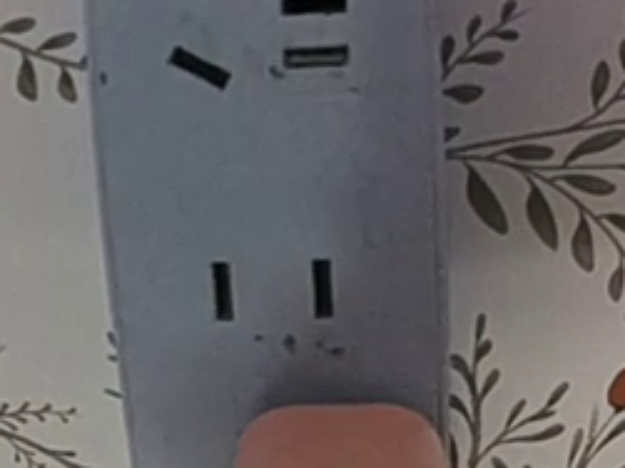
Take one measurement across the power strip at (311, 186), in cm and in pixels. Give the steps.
Physical size ≈ 4.2 cm
Endpoints: (104, 196), (437, 180)
Size in pixels = √((437 − 104)² + (196 − 180)²) = 333 px
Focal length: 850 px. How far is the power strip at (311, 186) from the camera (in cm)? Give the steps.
Depth = focal length × physical size / size in pixels = 850 × 4.2 / 333 = 10.7 cm
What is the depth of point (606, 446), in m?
0.136
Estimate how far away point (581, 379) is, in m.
0.134
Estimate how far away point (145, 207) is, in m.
0.105
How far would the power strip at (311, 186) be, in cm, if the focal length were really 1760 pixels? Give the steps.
Depth = focal length × physical size / size in pixels = 1760 × 4.2 / 333 = 22.2 cm
